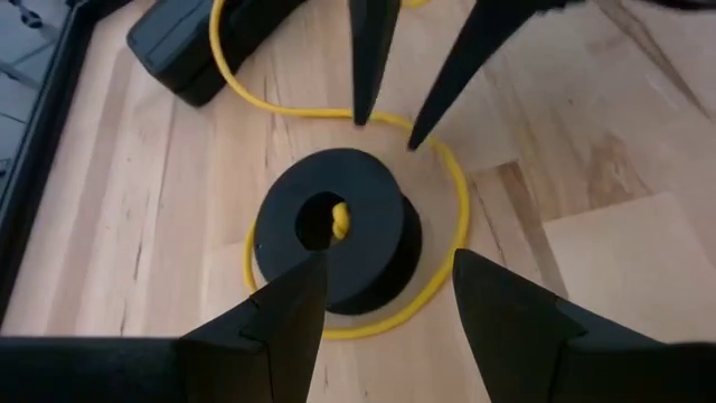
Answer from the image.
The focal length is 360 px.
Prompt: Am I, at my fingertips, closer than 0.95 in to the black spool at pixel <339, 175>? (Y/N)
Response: N.

